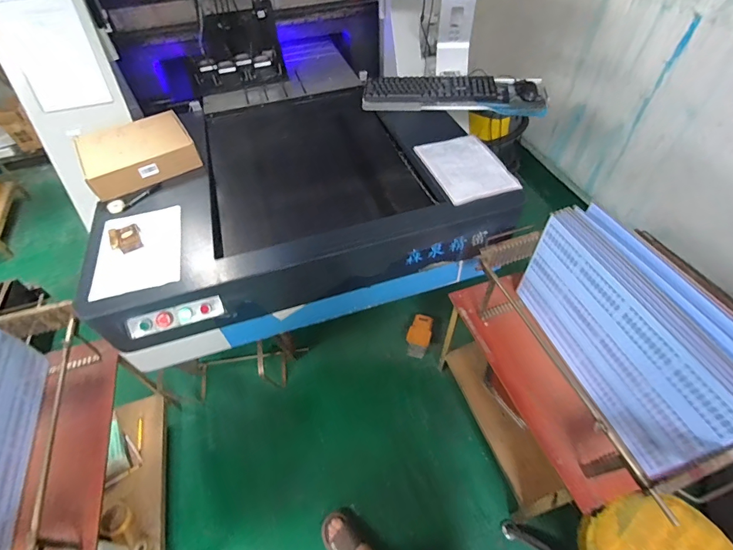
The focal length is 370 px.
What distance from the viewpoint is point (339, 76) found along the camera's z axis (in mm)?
1613

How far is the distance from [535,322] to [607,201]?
1.020 metres

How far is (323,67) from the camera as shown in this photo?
164.8 centimetres

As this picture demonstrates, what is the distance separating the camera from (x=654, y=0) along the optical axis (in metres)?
1.421

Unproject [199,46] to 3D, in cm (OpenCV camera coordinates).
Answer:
(-72.3, -98.7, 159.5)

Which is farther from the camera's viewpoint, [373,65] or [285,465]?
[373,65]

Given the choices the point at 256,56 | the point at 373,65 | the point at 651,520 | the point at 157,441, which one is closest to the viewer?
the point at 651,520

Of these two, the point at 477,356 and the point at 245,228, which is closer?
the point at 245,228

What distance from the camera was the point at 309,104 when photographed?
1.554 metres

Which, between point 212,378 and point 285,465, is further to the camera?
point 212,378

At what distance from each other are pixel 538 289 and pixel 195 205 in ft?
3.494

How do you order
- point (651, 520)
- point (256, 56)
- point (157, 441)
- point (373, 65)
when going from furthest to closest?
point (373, 65), point (256, 56), point (157, 441), point (651, 520)

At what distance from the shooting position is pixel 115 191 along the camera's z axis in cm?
112.5

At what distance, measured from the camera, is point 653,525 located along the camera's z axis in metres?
0.814

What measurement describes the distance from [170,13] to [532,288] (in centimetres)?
177.9

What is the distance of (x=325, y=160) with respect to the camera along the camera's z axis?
4.450ft

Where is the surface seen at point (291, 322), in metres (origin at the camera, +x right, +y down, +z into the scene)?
(-0.231, 0.145, 1.128)

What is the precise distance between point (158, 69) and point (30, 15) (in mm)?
545

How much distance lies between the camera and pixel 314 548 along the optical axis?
1.282 m

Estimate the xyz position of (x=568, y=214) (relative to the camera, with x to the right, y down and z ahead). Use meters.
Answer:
(0.534, -0.160, 0.973)

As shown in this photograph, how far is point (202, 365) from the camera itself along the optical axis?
167.3 centimetres

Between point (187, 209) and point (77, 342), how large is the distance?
496 millimetres

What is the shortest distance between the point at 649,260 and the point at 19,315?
5.261 ft
